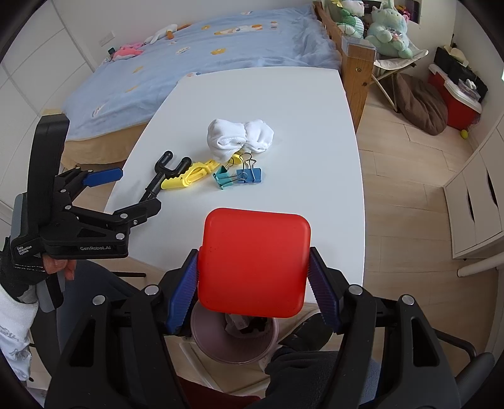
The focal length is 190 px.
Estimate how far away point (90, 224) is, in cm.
12.4
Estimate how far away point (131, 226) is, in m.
0.146
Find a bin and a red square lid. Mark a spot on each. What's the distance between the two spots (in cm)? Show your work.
Bin: at (220, 343), depth ~ 43.6 cm
Red square lid: at (253, 261), depth ~ 10.1 cm
Offset across the image ~ 37.1 cm
Depth offset = 43.6 - 10.1 = 33.5 cm
Total distance = sqrt(offset across the image**2 + depth offset**2) = sqrt(37.1**2 + 33.5**2) = 50.0 cm
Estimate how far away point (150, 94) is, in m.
0.488
